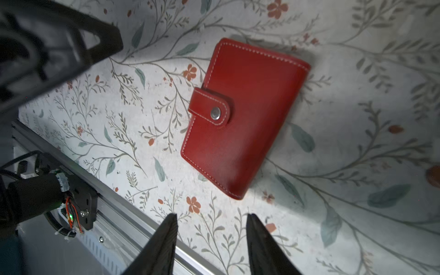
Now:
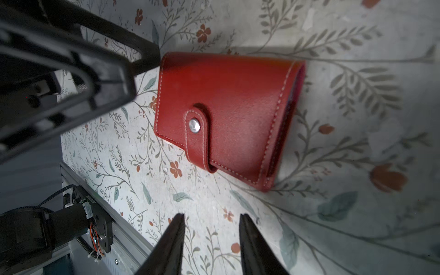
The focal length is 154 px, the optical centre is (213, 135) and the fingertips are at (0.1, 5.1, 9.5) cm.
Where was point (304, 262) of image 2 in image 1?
[343, 240]
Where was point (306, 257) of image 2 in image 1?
[346, 236]
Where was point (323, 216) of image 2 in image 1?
[372, 203]
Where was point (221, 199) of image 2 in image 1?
[263, 182]
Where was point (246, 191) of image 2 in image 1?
[295, 177]
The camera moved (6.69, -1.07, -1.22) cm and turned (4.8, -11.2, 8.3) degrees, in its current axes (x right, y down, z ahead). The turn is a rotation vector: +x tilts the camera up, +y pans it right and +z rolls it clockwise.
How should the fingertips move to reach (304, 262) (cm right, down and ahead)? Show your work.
Same point in image 1: (343, 240)
Lens distortion: small
Corrected for the turn = (343, 240) rotated by (-4.8, 11.2, -8.3) degrees = (440, 260)
Disparity in x = 440 − 304 = 136 px
Pixels from centre = 440 − 213 = 227 px
Depth = (focal length × move right − pixels from centre × move ahead) ÷ disparity = (154 × 6.69 − 227 × (-1.22)) ÷ 136 = (1030.26 − (-276.94)) ÷ 136 = 1307.2 ÷ 136 = 9.6 cm
Right of the camera ≈ 5.7 cm
Down from the camera ≈ 7.4 cm
From the fingertips = (right, down, depth) − fingertips = (5.7, 7.4, 9.6) − (0.1, 5.1, 9.5) = (5.6, 2.3, 0.1) cm
Between the fingers? no
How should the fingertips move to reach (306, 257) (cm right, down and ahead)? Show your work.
Same point in image 1: (346, 236)
Lens distortion: small
Corrected for the turn = (346, 236) rotated by (-4.8, 11.2, -8.3) degrees = (444, 255)
Disparity in x = 444 − 306 = 138 px
Pixels from centre = 444 − 213 = 231 px
Depth = (focal length × move right − pixels from centre × move ahead) ÷ disparity = (154 × 6.69 − 231 × (-1.22)) ÷ 138 = (1030.26 − (-281.82)) ÷ 138 = 1312.08 ÷ 138 = 9.5 cm
Right of the camera ≈ 5.7 cm
Down from the camera ≈ 7.0 cm
From the fingertips = (right, down, depth) − fingertips = (5.7, 7.0, 9.5) − (0.1, 5.1, 9.5) = (5.6, 1.9, 0.0) cm
Between the fingers? no
